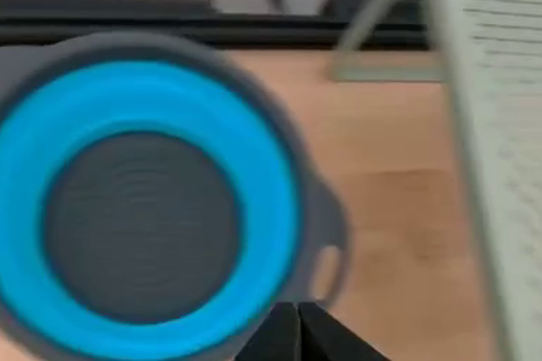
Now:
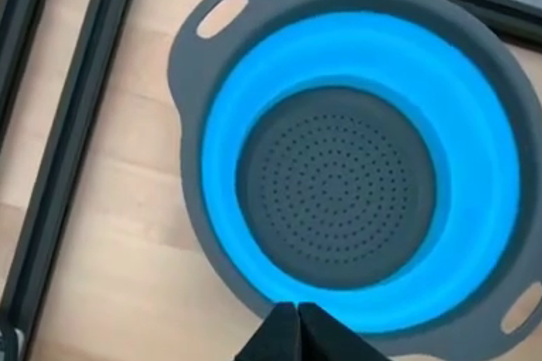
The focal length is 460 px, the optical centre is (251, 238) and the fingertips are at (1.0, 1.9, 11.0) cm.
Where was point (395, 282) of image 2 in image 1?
[229, 288]
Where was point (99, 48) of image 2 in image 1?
out of view
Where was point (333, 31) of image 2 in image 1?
[73, 92]
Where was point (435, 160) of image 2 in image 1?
[222, 168]
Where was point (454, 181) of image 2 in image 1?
[242, 181]
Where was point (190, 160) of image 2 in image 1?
out of view
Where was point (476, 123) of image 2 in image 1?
[236, 127]
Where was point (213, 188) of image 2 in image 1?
[10, 274]
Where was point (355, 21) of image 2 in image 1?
[89, 77]
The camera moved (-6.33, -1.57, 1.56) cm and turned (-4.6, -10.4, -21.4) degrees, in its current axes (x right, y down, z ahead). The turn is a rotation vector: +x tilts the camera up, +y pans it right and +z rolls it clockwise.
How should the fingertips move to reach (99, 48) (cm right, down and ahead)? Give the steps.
Same point in image 1: out of view, so can't triangulate
Depth by eye ≈ 30.7 cm
Right of the camera = (x - centre x) × depth / focal length = (99 - 251) × 30.7 / 460 = -10.1 cm
Down from the camera = (y - centre y) × depth / focal length = (48 - 238) × 30.7 / 460 = -12.7 cm
From the fingertips = (right, down, depth) - fingertips = (-10.1, -12.7, 30.7) - (1.0, 1.9, 11.0) = (-11.1, -14.6, 19.7) cm
If I closed now, would that point be between the fingertips? no
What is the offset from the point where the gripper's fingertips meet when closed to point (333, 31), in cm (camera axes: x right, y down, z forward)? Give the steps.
Same point in image 1: (73, 92)
Lens distortion: small
Corrected for the turn = (73, 92) rotated by (4.6, 10.4, 21.4) degrees = (228, 18)
Shift in x = 228 - 333 = -105 px
Pixels from centre = 228 - 251 = -23 px
Depth = (focal length × move right - pixels from centre × move ahead) / shift = (460 × (-6.33) - (-23) × 1.56) / (-105) = (-2911.8 - (-35.88)) / (-105) = -2875.92 / (-105) = 27.4 cm
Right of the camera = (x - centre x) × depth / focal length = (333 - 251) × 27.4 / 460 = 4.9 cm
Down from the camera = (y - centre y) × depth / focal length = (31 - 238) × 27.4 / 460 = -12.3 cm
From the fingertips = (right, down, depth) - fingertips = (4.9, -12.3, 27.4) - (1.0, 1.9, 11.0) = (3.9, -14.2, 16.4) cm
If I closed now, would that point be between the fingertips? no
